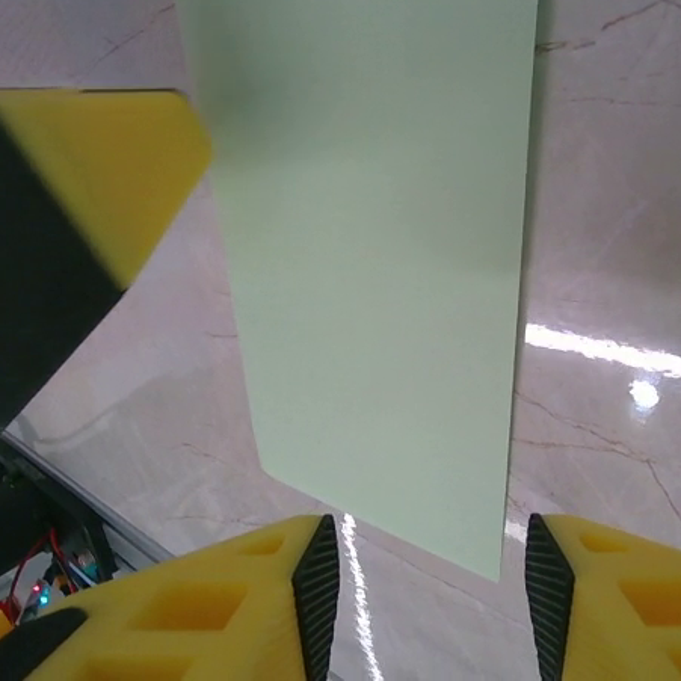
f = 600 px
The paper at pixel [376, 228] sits eighty millimetres from the gripper's fingertips.
